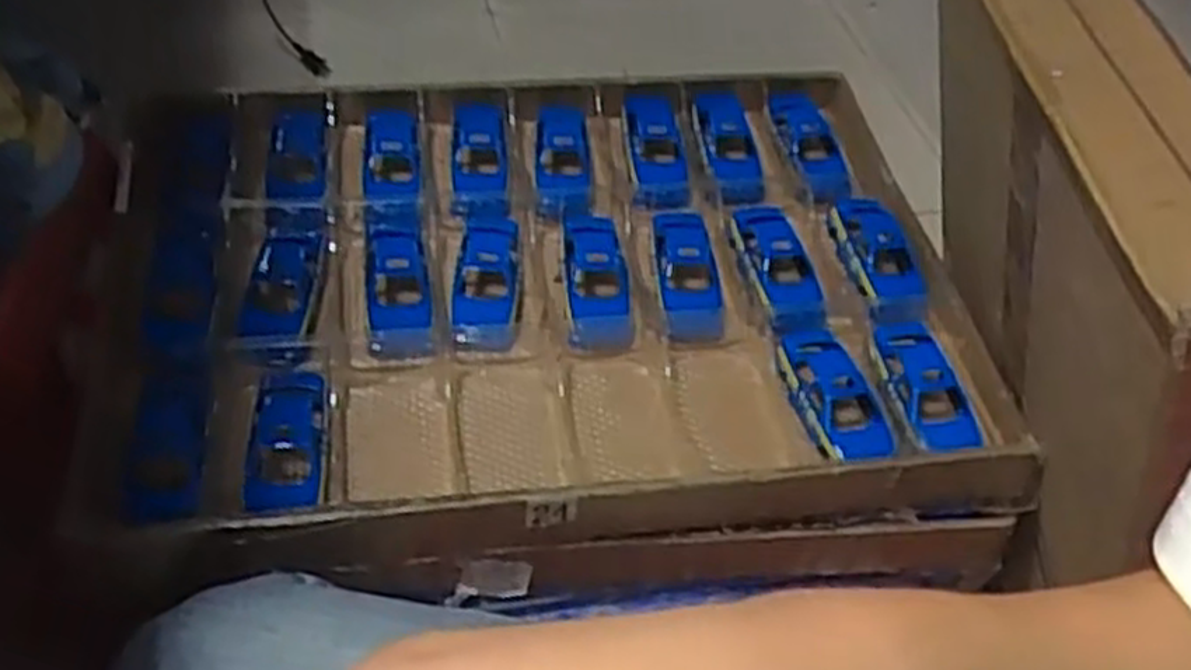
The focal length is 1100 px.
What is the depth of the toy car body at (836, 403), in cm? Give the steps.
Edge pixels: (795, 331), (869, 459)
True size ~ 11.0 cm
Size in pixels = sqrt((869 - 795)**2 + (459 - 331)**2) = 148 px
Depth = focal length * true size / size in pixels = 1100 * 11.0 / 148 = 81.8 cm
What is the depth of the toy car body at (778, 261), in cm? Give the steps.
Edge pixels: (752, 206), (808, 328)
True size ~ 11.1 cm
Size in pixels = sqrt((808 - 752)**2 + (328 - 206)**2) = 134 px
Depth = focal length * true size / size in pixels = 1100 * 11.1 / 134 = 91.1 cm
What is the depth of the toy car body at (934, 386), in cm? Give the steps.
Edge pixels: (891, 322), (955, 450)
True size ~ 10.9 cm
Size in pixels = sqrt((955 - 891)**2 + (450 - 322)**2) = 143 px
Depth = focal length * true size / size in pixels = 1100 * 10.9 / 143 = 83.8 cm
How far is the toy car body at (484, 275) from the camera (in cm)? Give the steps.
Edge pixels: (490, 217), (481, 350)
True size ~ 10.5 cm
Size in pixels = sqrt((490 - 481)**2 + (350 - 217)**2) = 133 px
Depth = focal length * true size / size in pixels = 1100 * 10.5 / 133 = 86.8 cm
